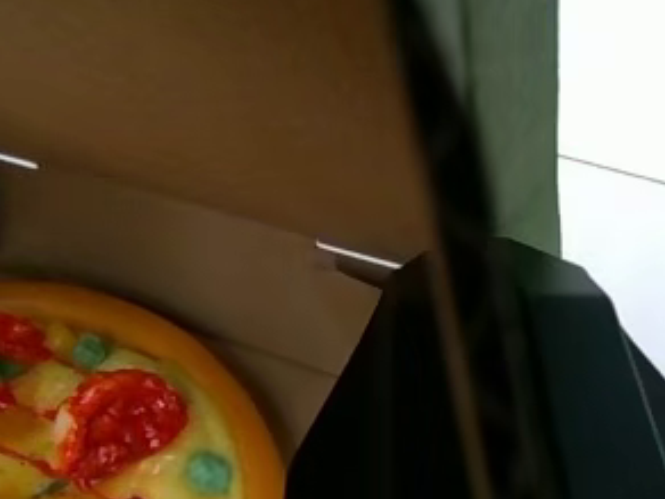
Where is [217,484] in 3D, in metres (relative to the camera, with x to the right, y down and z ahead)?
(-0.026, 0.054, 0.213)

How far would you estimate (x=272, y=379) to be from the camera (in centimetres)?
25.3

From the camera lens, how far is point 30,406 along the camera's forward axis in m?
0.227

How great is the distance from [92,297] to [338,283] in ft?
0.235

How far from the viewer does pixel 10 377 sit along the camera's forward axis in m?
0.232

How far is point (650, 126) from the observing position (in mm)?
305

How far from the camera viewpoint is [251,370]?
255 mm

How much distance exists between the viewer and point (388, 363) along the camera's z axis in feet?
0.246

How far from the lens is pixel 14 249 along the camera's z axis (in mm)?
266

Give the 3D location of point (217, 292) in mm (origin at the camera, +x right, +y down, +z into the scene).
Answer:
(-31, 11, 249)

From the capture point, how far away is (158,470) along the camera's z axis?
0.704ft

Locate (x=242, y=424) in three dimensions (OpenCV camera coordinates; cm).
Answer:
(-2.1, 4.2, 22.2)

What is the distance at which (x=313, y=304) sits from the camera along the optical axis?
0.234 m
